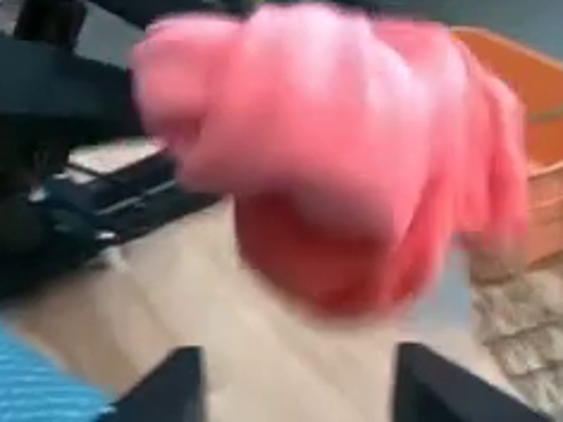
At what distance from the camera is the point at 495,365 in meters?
0.433

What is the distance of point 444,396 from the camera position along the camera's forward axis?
3.42 inches

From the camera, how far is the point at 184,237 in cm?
57.6

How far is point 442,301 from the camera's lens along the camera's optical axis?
18.90 inches

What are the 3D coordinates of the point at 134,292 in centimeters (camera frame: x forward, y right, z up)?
(53.1, -10.2, -5.6)

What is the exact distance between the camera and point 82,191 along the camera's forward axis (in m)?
0.604

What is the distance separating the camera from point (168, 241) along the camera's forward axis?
0.576m

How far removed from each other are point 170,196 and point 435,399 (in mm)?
526

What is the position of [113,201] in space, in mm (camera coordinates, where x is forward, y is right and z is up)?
(597, -131, 7)

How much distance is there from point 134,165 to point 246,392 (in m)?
0.266

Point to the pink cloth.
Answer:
(342, 146)

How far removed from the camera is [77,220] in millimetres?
567

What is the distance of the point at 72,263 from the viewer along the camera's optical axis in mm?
550
